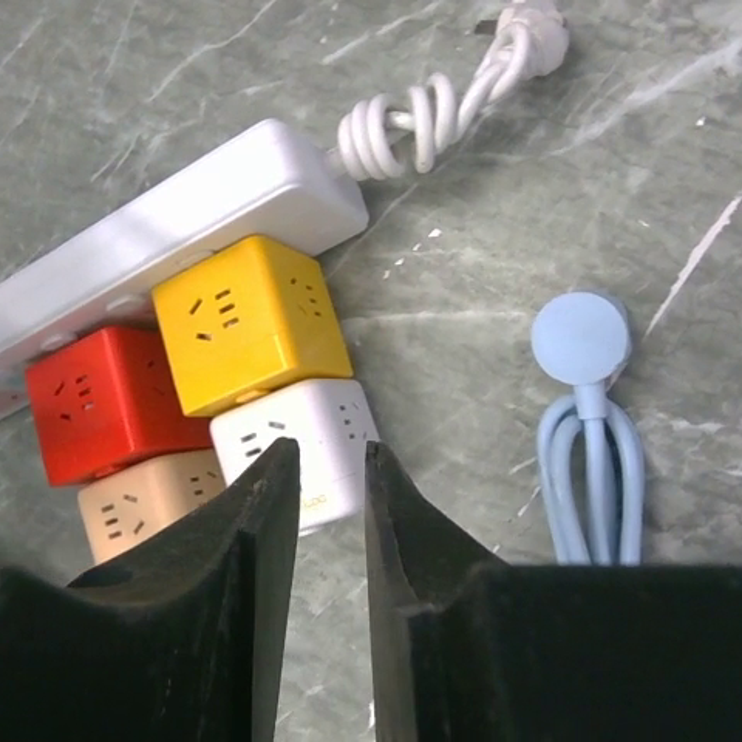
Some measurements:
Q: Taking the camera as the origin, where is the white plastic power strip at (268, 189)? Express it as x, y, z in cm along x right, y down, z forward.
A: (-3.2, -6.6, 24.9)
